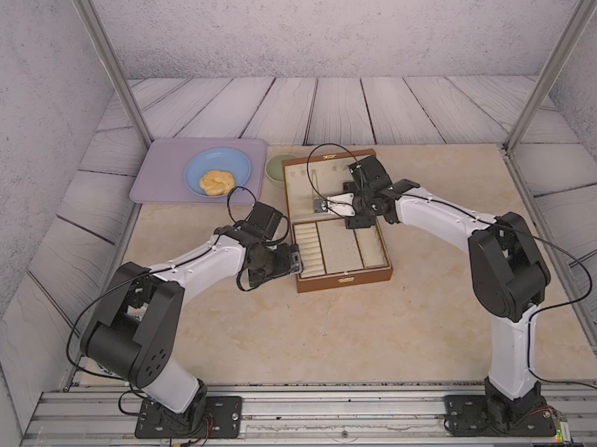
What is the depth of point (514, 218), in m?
0.554
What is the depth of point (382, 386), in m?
0.812
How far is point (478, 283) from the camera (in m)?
0.553
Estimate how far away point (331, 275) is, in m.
0.888
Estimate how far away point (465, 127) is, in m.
1.215
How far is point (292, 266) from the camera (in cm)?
81.2
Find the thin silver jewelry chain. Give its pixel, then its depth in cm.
(233, 303), 90.3 cm
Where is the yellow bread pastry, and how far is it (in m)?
(215, 182), 1.096 m
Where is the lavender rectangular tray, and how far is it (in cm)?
(169, 157), 120.8 cm
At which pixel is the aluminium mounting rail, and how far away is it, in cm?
(392, 416), 75.8 cm
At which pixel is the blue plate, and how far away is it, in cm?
(214, 158), 119.0 cm
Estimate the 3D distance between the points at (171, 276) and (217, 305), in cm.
43.6
